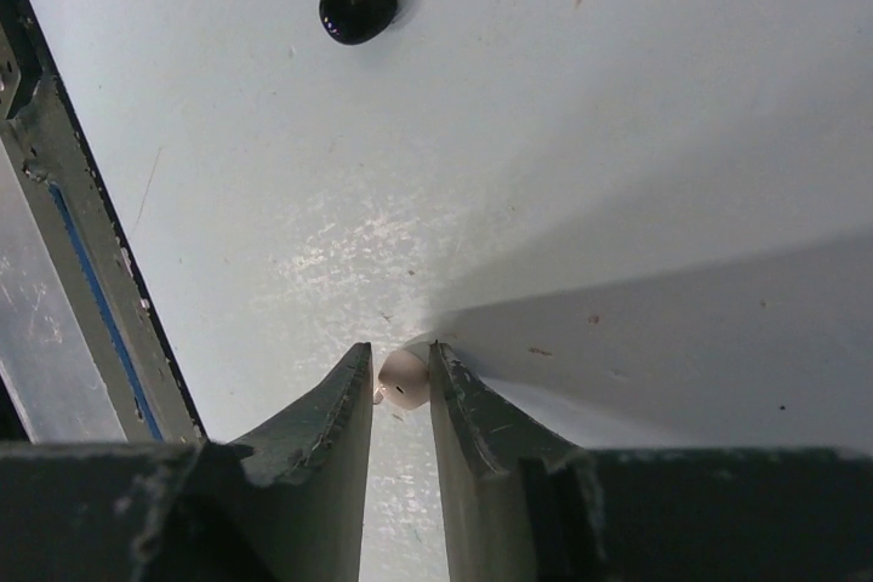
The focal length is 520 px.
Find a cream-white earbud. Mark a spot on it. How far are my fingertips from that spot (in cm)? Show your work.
Where the fingertips would meet: pixel (402, 353), depth ≈ 14.9 cm
Cream-white earbud: pixel (405, 370), depth ≈ 15.4 cm
Forward = object depth - fingertip depth = 15.4 - 14.9 = 0.5 cm
Right of the fingertips ≈ 0.1 cm
Down from the fingertips ≈ 0.6 cm
Straight-line distance = √(forward² + right² + down²) = √(0.5² + 0.1² + 0.6²) = 0.8 cm
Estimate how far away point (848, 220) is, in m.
0.08
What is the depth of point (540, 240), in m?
0.12
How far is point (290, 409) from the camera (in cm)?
9.6
